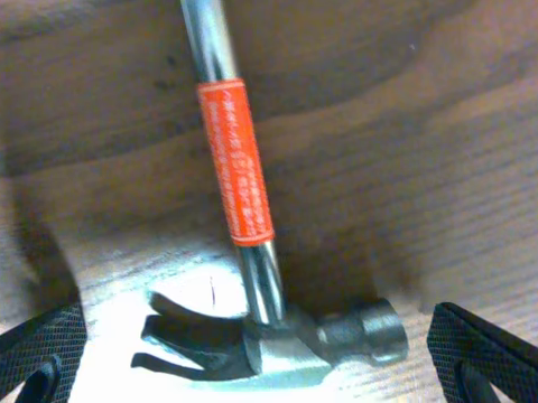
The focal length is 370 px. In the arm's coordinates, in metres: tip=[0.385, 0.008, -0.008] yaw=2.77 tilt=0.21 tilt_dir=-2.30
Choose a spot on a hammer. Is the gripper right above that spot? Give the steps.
Hammer: at (275, 348)
Spot straight below the gripper: (252, 333)
Gap right in the picture ≈ 0.006 m
Gap up in the picture ≈ -0.001 m
Picture right, in the arm's axes = (cos(yaw), sin(yaw)) = (cos(2.77), sin(2.77)) = (-0.932, 0.363)
Picture up, in the arm's axes = (-sin(yaw), cos(yaw)) = (-0.363, -0.932)
Move = gap right × picture right + gap up × picture up = 0.006 × (-0.932, 0.363) + (-0.001) × (-0.363, -0.932) = (-0.005, 0.003) m
Target = tip + move = (0.385, 0.008) + (-0.005, 0.003) = (0.380, 0.011) m
Distance to move = √((-0.005)² + 0.003²) = 0.006 m
Lined up (within 0.02 m)? 0.006 < 0.02, so yes
